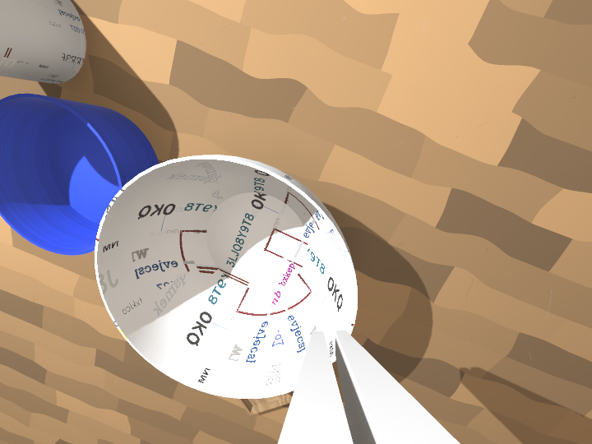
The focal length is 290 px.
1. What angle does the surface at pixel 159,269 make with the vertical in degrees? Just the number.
25
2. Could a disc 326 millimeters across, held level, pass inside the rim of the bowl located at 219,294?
no
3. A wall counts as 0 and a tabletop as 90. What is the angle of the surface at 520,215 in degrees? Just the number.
90
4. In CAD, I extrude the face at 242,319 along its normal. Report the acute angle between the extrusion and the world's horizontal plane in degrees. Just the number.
34
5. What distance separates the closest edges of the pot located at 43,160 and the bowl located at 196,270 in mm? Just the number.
12
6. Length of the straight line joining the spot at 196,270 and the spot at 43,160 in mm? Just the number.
156
